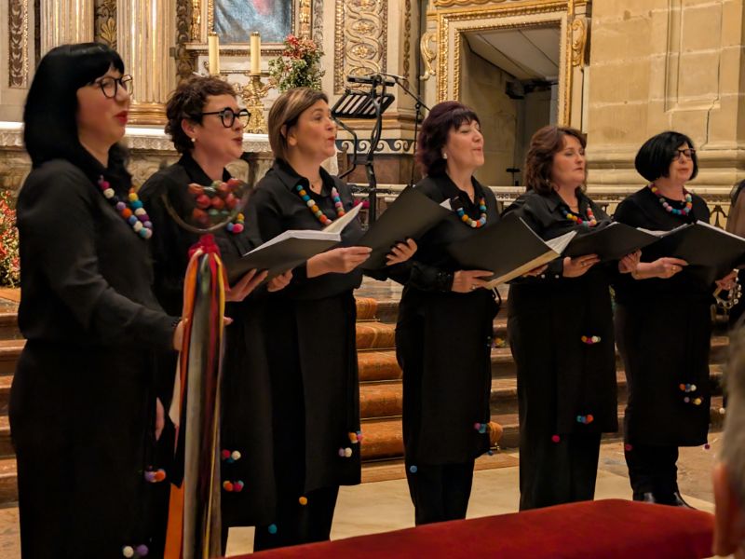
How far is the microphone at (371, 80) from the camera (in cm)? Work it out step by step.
Edge pixels: (346, 78), (395, 79)
Actual span across the line of sight ≈ 37.5 cm
Apparent span = √((395 − 346)² + (79 − 78)²) = 49 px
Focal length ≈ 1160 px
Depth = focal length × actual span ÷ apparent span = 1160 × 37.5 ÷ 49 = 887.8 cm
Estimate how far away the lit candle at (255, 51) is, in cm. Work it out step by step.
Edge pixels: (255, 32), (255, 75)
Actual span across the line of sight ≈ 30.1 cm
Apparent span = 75 − 32 = 43 px
Depth = focal length × actual span ÷ apparent span = 1160 × 30.1 ÷ 43 = 812.0 cm
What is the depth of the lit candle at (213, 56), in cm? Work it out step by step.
Edge pixels: (212, 31), (214, 75)
Actual span across the line of sight ≈ 29.2 cm
Apparent span = √((214 − 212)² + (75 − 31)²) = 44 px
Depth = focal length × actual span ÷ apparent span = 1160 × 29.2 ÷ 44 = 769.8 cm
